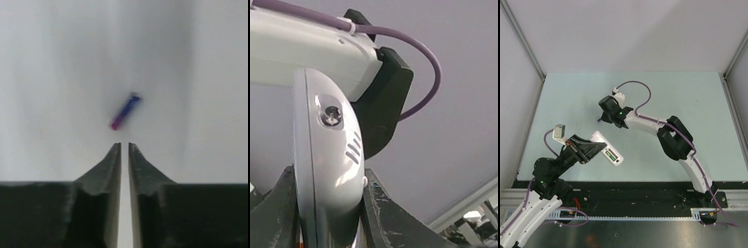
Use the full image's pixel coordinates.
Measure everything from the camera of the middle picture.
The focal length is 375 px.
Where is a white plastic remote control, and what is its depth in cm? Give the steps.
Position in the image: (332, 143)
Opposite edges: (296, 195), (362, 192)
Size in the image = sqrt((362 - 296)**2 + (195 - 192)**2) = 66 px
Actual size ~ 2.0 cm
Depth = focal length * actual size / size in the image = 375 * 2.0 / 66 = 11.4 cm
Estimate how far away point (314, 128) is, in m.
0.116
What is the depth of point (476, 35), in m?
0.804
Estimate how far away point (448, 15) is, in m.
0.802
